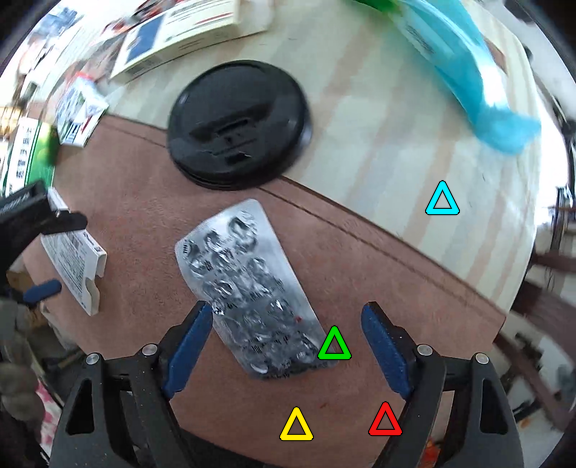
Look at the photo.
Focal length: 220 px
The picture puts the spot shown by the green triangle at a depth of 0.13 m.
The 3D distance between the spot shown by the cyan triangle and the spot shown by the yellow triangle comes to 0.21 m.
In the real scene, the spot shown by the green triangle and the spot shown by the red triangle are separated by 0.11 m, point to point.
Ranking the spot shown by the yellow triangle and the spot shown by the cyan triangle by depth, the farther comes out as the spot shown by the yellow triangle.
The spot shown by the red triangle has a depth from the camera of 0.14 m.
